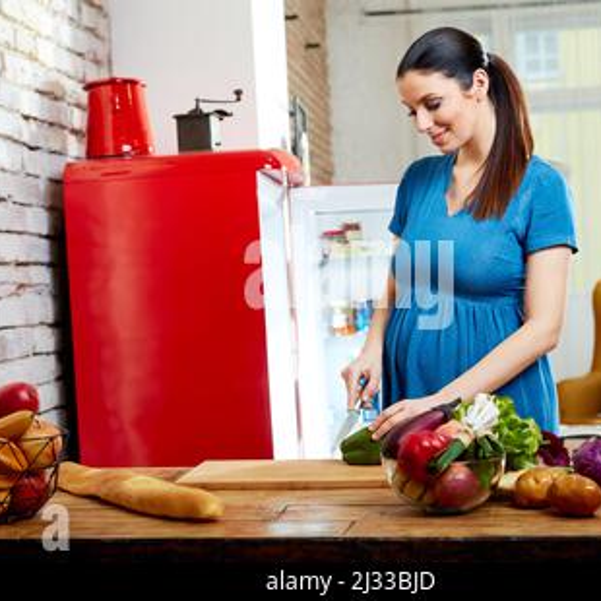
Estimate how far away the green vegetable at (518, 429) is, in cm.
154.4
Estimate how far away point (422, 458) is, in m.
1.349
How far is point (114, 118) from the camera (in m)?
2.955
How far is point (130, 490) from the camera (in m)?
1.490
